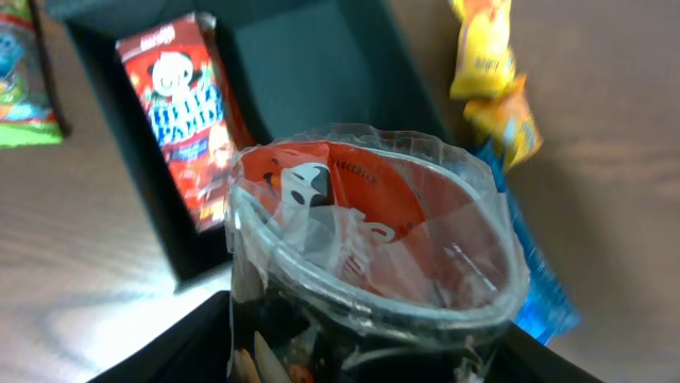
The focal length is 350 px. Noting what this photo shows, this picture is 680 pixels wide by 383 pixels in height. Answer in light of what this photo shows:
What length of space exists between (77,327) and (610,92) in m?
0.523

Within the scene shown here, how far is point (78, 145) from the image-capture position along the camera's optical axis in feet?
0.891

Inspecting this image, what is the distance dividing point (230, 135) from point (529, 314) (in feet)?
0.869

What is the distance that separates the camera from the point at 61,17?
0.665ft

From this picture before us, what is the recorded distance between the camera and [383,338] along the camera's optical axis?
2.44 inches

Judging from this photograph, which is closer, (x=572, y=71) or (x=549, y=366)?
(x=549, y=366)

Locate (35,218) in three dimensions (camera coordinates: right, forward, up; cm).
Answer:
(-23.2, 26.3, -2.2)

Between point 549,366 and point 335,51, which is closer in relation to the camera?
point 549,366

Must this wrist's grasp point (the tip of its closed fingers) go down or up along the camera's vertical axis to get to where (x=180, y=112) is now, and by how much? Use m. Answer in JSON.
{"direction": "up", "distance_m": 0.087}

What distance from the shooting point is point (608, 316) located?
12.71 inches

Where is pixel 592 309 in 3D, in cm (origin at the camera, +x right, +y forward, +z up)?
(24.1, 32.1, -11.2)

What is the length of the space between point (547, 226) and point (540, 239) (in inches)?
0.60

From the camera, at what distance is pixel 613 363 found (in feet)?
1.048

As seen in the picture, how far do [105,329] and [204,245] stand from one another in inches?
4.31

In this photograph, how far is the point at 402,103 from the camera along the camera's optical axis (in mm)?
277

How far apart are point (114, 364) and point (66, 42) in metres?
0.259

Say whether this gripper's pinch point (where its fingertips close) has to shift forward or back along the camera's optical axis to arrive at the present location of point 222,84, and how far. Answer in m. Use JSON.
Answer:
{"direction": "forward", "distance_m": 0.153}

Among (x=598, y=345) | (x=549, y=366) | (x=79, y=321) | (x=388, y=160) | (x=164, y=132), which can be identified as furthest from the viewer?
(x=598, y=345)

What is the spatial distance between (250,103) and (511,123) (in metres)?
0.218

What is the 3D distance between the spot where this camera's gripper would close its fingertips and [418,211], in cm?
4.0

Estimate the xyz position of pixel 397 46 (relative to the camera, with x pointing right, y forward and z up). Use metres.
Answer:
(0.043, 0.243, 0.102)

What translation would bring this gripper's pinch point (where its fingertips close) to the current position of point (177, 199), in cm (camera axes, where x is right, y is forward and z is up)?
(-11.2, 14.8, 2.8)

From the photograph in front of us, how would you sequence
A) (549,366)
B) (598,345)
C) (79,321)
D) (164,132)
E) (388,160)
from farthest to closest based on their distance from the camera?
(598,345), (79,321), (164,132), (388,160), (549,366)

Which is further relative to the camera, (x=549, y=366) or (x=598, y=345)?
(x=598, y=345)

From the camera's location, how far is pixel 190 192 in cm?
23.3

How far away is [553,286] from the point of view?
276 millimetres

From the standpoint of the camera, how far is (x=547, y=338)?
280mm
